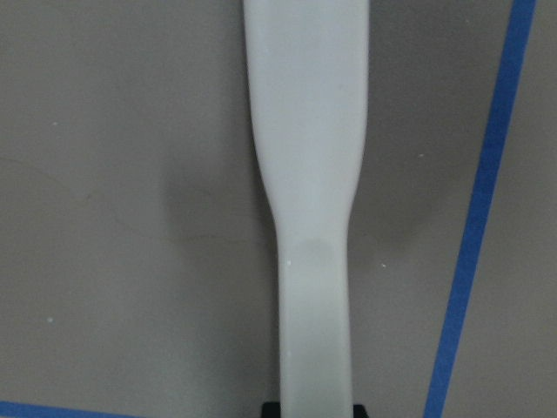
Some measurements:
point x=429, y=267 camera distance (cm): 19.8
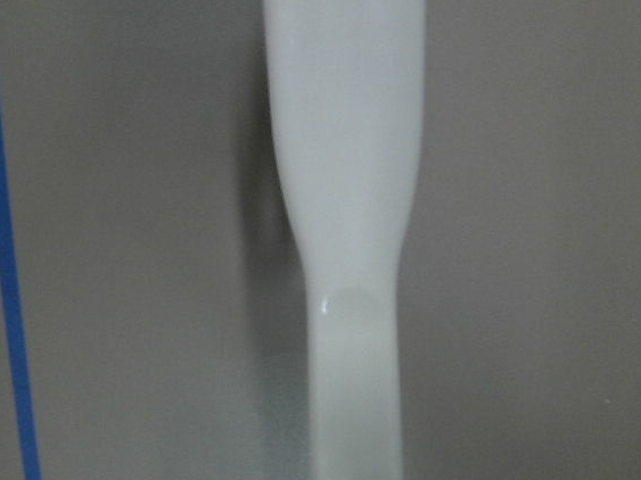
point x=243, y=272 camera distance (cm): 30.0
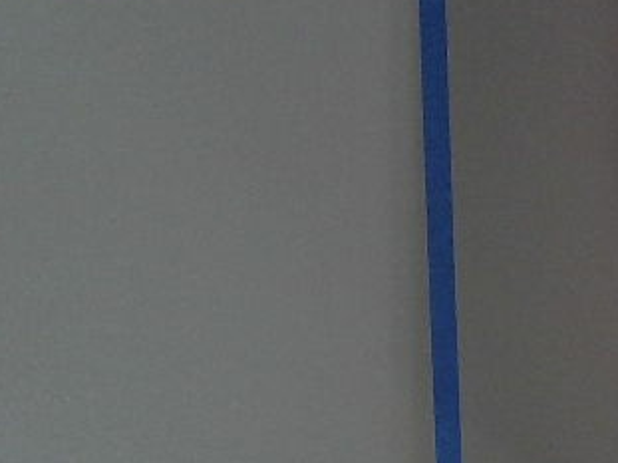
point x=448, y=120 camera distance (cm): 35.3
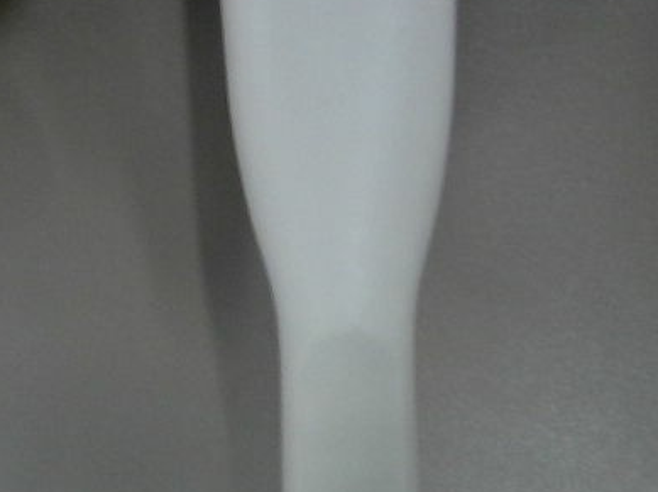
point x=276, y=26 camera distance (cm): 11.5
